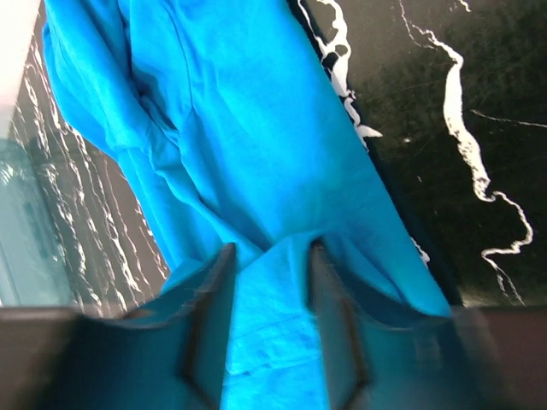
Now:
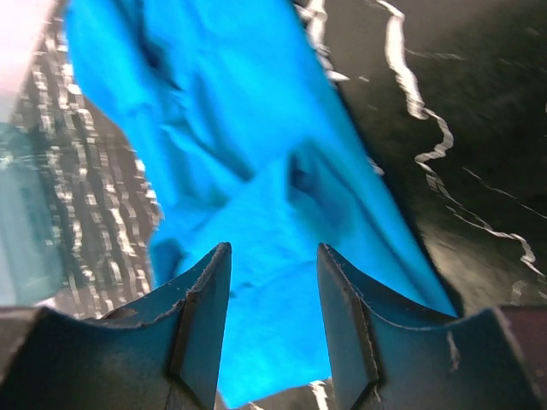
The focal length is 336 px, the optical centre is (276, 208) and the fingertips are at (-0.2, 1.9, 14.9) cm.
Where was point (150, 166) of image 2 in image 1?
[148, 211]
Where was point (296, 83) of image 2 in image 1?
[317, 139]
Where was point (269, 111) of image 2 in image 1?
[283, 168]
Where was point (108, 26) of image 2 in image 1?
[87, 56]
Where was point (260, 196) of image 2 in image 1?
[276, 272]
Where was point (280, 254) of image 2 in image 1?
[301, 342]
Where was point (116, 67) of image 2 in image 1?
[100, 100]
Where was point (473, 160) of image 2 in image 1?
out of view
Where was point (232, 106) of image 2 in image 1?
[237, 155]
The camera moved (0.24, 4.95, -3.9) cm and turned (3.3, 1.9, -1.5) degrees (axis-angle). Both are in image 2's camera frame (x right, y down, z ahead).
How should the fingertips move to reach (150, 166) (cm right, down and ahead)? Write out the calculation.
Same point in image 1: (148, 211)
Lens distortion: small
Corrected for the turn = (148, 211) rotated by (-3.3, -1.9, 1.5) degrees = (135, 227)
Parallax in y = 227 - 166 = 61 px
Pixels from centre = 227 - 208 = 19 px
Depth = (focal length × move down - pixels from centre × move ahead) / parallax = (336 × 4.95 - 19 × (-3.9)) / 61 = (1663.2 - (-74.1)) / 61 = 1737.3 / 61 = 28.5 cm
Right of the camera = (x - centre x) × depth / focal length = (150 - 276) × 28.5 / 336 = -10.7 cm
Down from the camera = (y - centre y) × depth / focal length = (166 - 208) × 28.5 / 336 = -3.6 cm
Offset = (right, down, depth) - fingertips = (-10.7, -3.6, 28.5) - (-0.2, 1.9, 14.9) = (-10.5, -5.5, 13.6) cm
If I closed now, would that point be between the fingertips? no
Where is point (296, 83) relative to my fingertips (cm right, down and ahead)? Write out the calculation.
Same point in image 1: (317, 139)
Lens distortion: small
Corrected for the turn = (317, 139) rotated by (-3.3, -1.9, 1.5) degrees = (307, 160)
Parallax in y = 160 - 83 = 77 px
Pixels from centre = 160 - 208 = -48 px
Depth = (focal length × move down - pixels from centre × move ahead) / parallax = (336 × 4.95 - (-48) × (-3.9)) / 77 = (1663.2 - 187.2) / 77 = 1476 / 77 = 19.2 cm
Right of the camera = (x - centre x) × depth / focal length = (296 - 276) × 19.2 / 336 = 1.1 cm
Down from the camera = (y - centre y) × depth / focal length = (83 - 208) × 19.2 / 336 = -7.1 cm
Offset = (right, down, depth) - fingertips = (1.1, -7.1, 19.2) - (-0.2, 1.9, 14.9) = (1.3, -9.0, 4.3) cm
If I closed now, would that point be between the fingertips? no
